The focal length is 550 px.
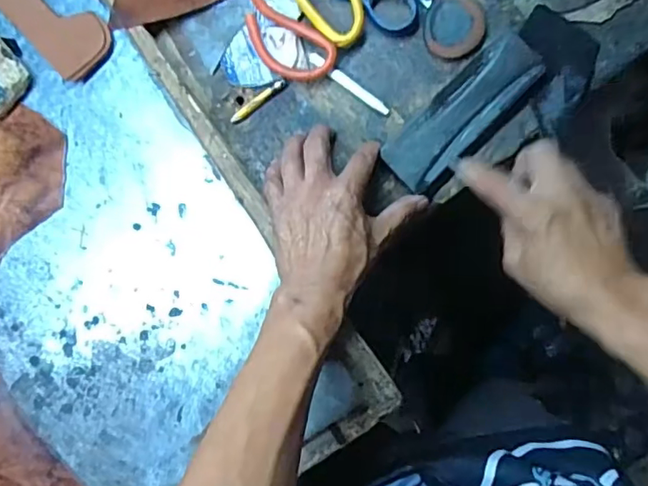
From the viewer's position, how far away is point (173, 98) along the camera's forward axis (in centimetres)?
48.6

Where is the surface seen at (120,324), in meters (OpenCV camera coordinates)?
(-0.178, 0.071, 0.482)

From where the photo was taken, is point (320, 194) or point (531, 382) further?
point (531, 382)

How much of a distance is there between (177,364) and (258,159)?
0.19m

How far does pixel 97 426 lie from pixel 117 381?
1.70 inches

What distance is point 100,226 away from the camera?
49.2 centimetres

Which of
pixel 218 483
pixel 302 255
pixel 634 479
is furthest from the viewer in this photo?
pixel 634 479

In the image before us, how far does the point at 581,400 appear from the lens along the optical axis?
1.27 meters

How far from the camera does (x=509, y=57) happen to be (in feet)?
1.51

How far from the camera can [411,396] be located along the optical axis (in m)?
1.24

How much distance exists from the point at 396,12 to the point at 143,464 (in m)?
0.45

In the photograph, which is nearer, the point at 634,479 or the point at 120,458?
the point at 120,458

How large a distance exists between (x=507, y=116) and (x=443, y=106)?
56mm

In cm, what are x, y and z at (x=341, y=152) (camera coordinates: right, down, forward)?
(1.5, -8.0, 48.8)

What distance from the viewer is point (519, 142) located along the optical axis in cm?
47.2

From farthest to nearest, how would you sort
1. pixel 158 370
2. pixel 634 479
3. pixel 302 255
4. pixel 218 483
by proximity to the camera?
pixel 634 479
pixel 158 370
pixel 302 255
pixel 218 483

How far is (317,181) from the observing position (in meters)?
0.43

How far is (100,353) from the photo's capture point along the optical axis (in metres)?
0.48

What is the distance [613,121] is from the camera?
64.9cm

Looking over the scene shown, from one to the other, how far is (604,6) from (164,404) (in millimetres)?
513

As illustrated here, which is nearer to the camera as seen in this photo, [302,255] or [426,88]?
[302,255]

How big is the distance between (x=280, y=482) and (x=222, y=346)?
166mm

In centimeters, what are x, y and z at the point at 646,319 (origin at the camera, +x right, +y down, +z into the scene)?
(21.0, 5.0, 36.0)
